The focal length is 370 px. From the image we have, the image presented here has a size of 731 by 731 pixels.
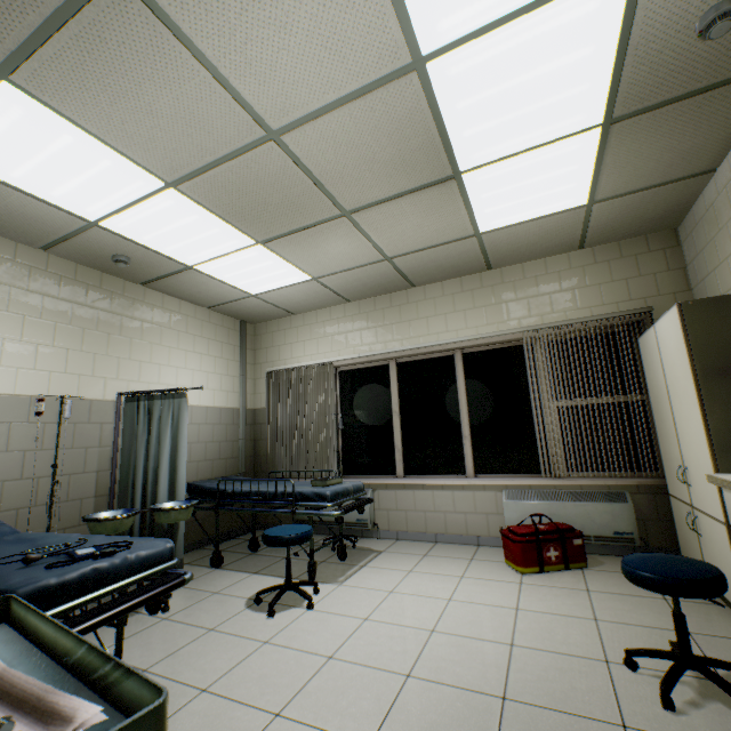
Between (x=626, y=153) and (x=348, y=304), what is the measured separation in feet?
11.8

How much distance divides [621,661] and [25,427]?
4.84m

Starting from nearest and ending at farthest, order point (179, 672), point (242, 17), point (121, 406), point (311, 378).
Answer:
point (242, 17) < point (179, 672) < point (121, 406) < point (311, 378)

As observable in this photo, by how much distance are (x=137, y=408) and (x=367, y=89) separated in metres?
3.61

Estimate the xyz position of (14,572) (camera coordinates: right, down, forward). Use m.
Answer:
(-1.51, 0.89, 1.57)

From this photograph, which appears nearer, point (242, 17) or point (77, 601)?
point (77, 601)

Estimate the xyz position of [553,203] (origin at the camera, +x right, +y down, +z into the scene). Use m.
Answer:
(1.71, -1.47, 3.32)

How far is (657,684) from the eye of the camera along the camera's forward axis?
6.07 ft

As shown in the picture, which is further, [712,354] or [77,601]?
[712,354]

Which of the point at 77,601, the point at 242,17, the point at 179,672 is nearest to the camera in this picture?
the point at 77,601

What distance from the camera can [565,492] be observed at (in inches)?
154

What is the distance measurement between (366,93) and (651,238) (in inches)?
141

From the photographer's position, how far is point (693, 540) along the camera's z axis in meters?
2.91

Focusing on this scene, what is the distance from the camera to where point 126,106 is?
2.15m

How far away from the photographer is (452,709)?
5.76ft

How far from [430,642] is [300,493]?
167cm

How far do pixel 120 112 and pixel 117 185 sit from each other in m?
0.75

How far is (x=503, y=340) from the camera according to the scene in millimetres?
4492

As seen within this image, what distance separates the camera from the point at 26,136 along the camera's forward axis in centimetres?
232

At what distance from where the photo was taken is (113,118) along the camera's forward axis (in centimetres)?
222

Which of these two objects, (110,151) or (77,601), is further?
(110,151)

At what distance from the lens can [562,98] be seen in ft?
7.41

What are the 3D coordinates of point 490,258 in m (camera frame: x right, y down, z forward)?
(1.48, -1.26, 4.32)
